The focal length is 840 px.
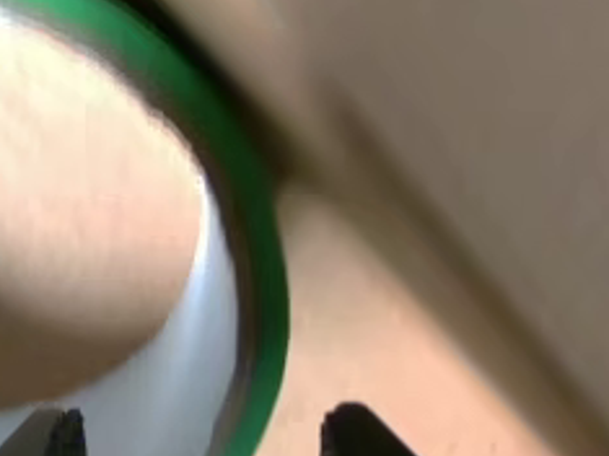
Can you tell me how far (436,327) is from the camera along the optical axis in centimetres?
16.5

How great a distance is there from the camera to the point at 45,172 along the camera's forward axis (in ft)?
0.47

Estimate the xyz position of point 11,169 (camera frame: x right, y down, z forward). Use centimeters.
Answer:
(-5.1, -1.0, 14.2)

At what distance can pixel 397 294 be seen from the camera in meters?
0.16

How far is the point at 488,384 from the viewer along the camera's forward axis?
0.17 m

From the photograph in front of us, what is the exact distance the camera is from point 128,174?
5.74 inches

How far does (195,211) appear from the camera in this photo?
5.91 inches

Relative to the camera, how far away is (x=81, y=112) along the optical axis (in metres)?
0.14

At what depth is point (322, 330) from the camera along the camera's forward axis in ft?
0.53

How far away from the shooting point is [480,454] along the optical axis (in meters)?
0.18
